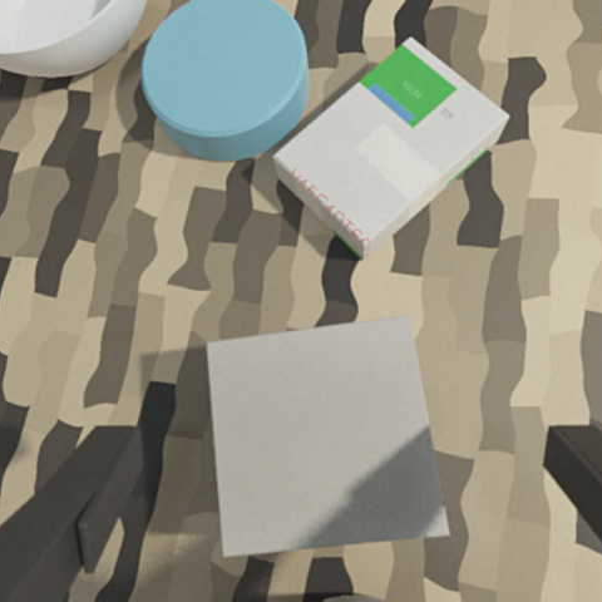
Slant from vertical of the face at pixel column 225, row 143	0°
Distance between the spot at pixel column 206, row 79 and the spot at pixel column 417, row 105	7.6 centimeters
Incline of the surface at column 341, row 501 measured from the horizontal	0°
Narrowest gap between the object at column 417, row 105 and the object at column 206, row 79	1.1 centimeters
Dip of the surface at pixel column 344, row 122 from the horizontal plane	0°
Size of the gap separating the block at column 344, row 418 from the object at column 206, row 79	7.6 centimeters
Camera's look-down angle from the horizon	75°
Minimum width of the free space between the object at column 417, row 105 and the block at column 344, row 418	2.9 centimeters
